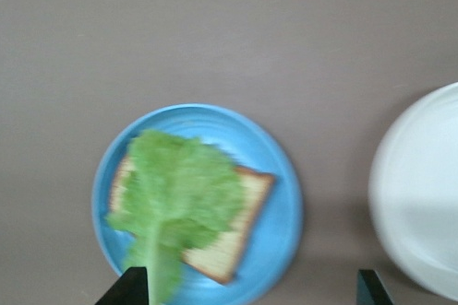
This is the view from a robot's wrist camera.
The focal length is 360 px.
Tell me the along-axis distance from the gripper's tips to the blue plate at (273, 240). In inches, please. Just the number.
6.5
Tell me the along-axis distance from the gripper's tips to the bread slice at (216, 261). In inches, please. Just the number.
6.0
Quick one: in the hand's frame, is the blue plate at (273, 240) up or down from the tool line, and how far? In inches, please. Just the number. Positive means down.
+1.8
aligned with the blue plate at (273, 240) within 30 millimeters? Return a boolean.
false
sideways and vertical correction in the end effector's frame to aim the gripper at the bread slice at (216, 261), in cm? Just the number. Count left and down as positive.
[+4.4, +6.1]
